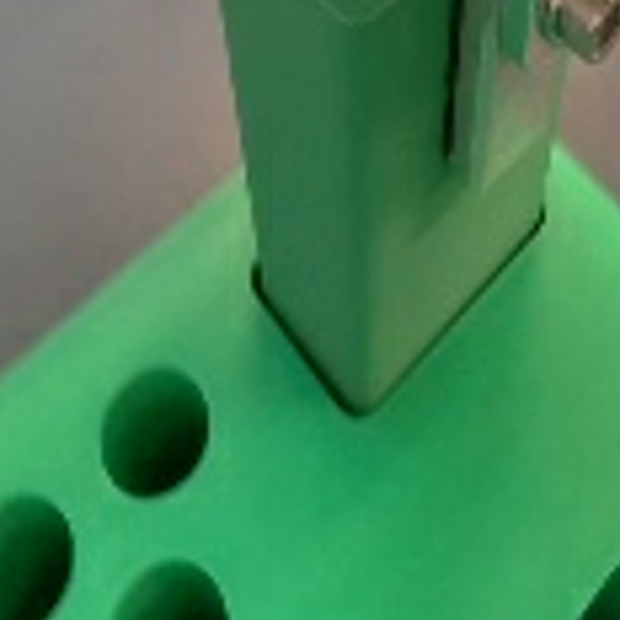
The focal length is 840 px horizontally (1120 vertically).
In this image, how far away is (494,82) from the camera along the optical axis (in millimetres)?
128

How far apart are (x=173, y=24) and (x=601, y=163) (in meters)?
0.149

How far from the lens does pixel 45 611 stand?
19.9cm

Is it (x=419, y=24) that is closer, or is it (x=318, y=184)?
(x=419, y=24)

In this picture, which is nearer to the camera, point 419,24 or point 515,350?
point 419,24

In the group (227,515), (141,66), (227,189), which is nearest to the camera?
(227,515)

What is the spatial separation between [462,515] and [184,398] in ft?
0.209

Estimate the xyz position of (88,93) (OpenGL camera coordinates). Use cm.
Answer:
(-7.3, 5.4, -28.1)

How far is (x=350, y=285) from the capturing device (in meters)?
0.150

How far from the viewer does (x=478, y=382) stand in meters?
0.179

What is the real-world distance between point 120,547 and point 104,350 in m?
0.034

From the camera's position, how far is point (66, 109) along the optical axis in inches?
10.96

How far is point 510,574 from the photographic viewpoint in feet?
0.533

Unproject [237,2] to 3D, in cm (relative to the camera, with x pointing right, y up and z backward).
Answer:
(-1.1, 3.7, -13.3)

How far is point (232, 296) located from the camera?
0.190 m

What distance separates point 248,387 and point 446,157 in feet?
0.200

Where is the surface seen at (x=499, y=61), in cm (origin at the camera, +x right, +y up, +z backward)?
(2.9, 2.9, -12.6)

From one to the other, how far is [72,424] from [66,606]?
2.9 cm

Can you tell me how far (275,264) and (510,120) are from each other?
0.056m

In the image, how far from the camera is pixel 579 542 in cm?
16.4

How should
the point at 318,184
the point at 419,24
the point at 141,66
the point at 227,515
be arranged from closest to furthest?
the point at 419,24 < the point at 318,184 < the point at 227,515 < the point at 141,66

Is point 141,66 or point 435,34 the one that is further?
point 141,66

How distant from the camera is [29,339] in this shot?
0.805 feet
